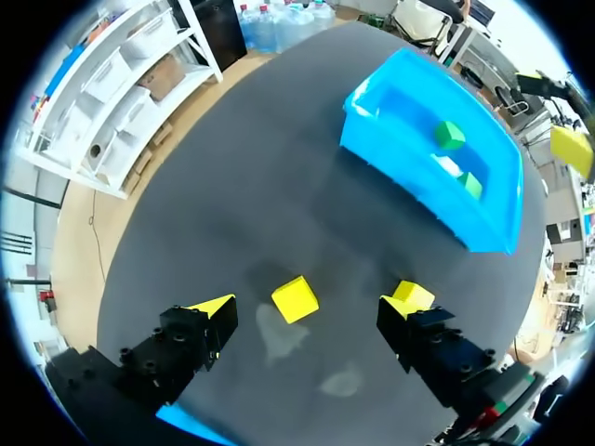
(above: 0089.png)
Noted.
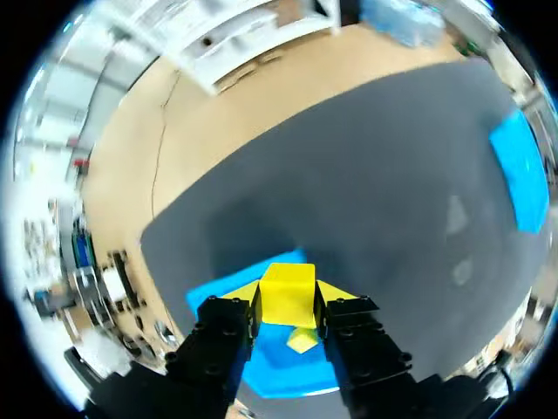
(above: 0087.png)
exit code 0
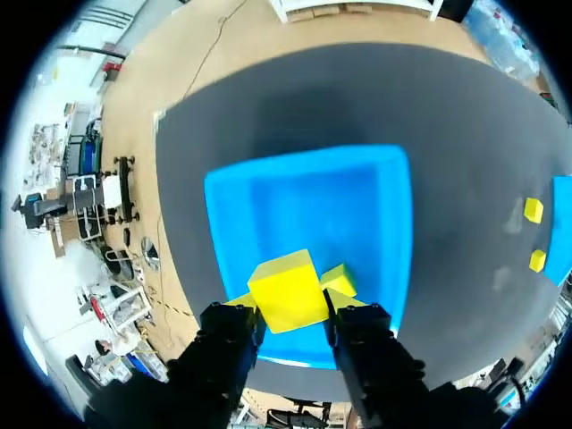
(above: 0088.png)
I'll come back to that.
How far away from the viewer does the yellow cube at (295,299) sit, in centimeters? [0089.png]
15.6
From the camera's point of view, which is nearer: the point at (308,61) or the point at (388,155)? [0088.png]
point at (388,155)
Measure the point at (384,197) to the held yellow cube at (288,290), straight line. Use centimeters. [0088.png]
12.9
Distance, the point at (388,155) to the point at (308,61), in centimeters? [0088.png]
16.8
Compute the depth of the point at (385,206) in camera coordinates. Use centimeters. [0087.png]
22.5
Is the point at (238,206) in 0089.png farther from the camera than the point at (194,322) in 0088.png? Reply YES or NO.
NO
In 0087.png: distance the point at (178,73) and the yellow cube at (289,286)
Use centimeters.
208.2
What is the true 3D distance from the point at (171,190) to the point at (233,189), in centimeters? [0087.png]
120.3
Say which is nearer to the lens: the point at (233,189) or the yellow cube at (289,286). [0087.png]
yellow cube at (289,286)
